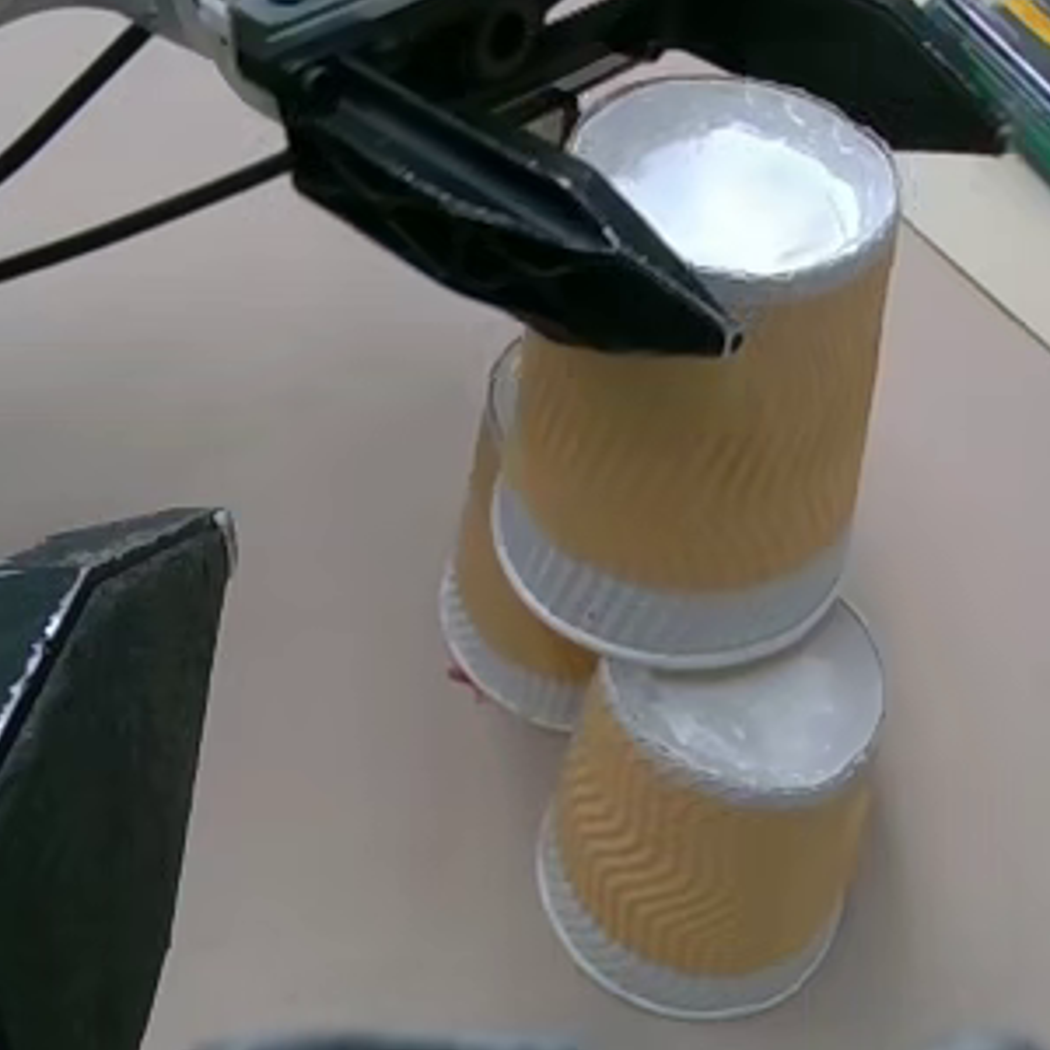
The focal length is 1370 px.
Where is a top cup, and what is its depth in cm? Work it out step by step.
Position in the image: (673, 505)
Edges: (643, 663), (756, 86)
Apparent size = sqrt((756 - 643)^2 + (663 - 86)^2) = 588 px
Physical size ≈ 10.9 cm
Depth = focal length * physical size / apparent size = 1370 * 10.9 / 588 = 25.4 cm
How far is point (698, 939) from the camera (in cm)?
28.6
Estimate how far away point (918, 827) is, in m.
0.341
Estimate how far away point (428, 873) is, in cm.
32.8
